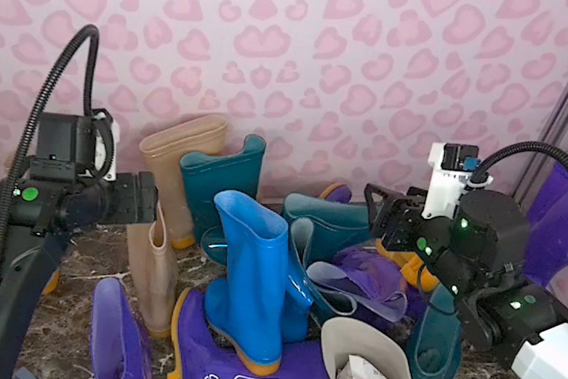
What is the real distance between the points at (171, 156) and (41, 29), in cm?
32.3
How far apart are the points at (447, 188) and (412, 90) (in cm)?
48.6
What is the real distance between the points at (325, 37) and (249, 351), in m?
0.57
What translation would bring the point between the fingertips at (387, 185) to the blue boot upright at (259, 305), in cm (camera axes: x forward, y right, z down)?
6.2, -17.3, 17.1
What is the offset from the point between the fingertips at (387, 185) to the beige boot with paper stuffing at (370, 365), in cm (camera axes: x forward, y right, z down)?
-0.1, -2.3, 24.7
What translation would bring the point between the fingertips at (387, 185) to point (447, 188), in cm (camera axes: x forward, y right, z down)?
-9.8, 4.4, 1.5
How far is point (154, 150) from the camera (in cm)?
95.2
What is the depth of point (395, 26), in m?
0.97
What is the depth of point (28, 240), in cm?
50.6
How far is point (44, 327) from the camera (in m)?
1.03
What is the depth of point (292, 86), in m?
1.06
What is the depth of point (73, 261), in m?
1.14
